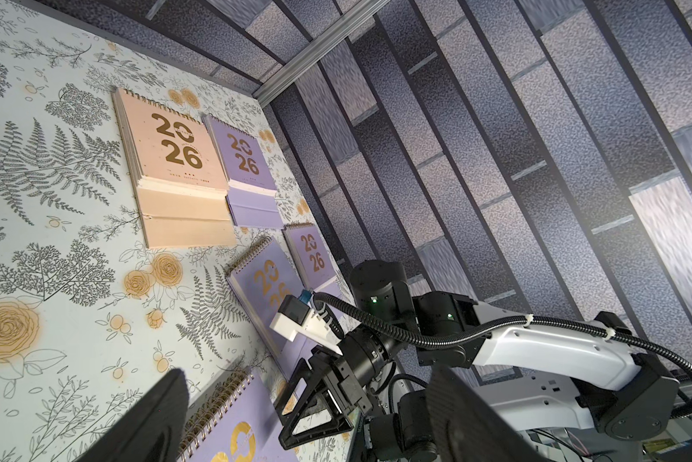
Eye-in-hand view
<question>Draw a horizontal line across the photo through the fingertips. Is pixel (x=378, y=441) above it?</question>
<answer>no</answer>
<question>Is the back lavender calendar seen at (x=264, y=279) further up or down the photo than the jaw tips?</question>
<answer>up</answer>
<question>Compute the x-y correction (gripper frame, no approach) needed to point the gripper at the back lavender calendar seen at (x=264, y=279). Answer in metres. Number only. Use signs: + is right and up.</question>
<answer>-0.066, -0.219</answer>
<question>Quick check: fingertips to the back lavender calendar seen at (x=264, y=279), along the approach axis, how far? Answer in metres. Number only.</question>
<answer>0.321</answer>
